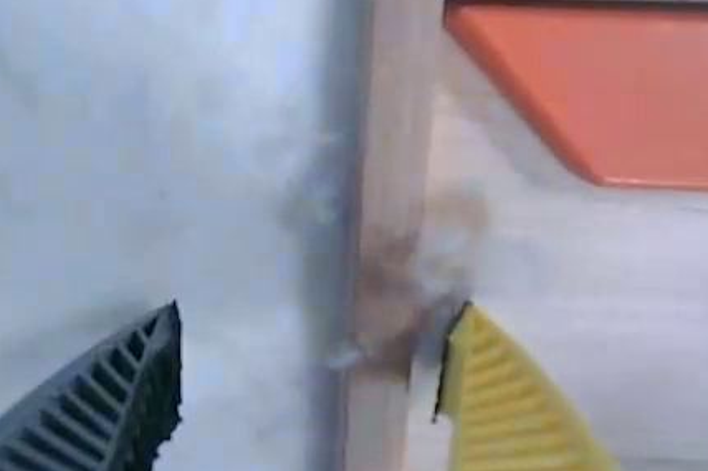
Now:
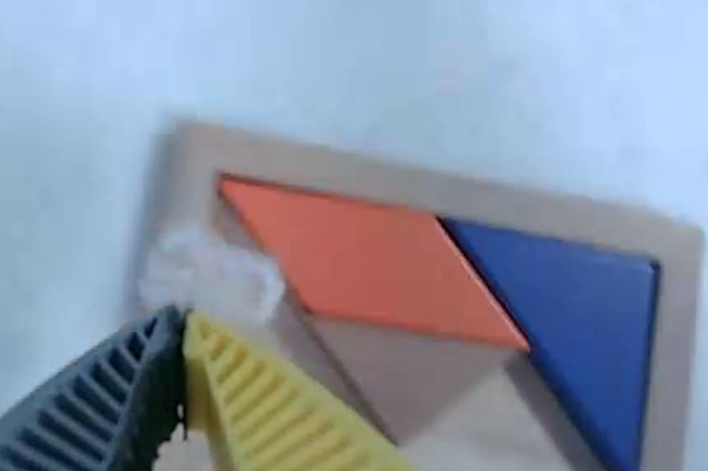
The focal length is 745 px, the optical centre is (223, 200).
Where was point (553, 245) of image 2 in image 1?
out of view
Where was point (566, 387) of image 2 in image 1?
out of view
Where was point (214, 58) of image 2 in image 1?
out of view
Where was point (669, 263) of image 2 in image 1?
out of view
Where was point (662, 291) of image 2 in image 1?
out of view
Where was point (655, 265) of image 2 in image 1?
out of view
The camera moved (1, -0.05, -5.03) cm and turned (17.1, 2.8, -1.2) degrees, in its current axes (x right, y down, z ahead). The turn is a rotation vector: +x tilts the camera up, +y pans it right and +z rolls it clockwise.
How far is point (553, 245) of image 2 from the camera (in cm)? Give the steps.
Match in image 1: out of view, so can't triangulate
Depth ≈ 16.8 cm
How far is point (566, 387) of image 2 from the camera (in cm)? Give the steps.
Match in image 1: out of view, so can't triangulate
Depth ≈ 16.5 cm
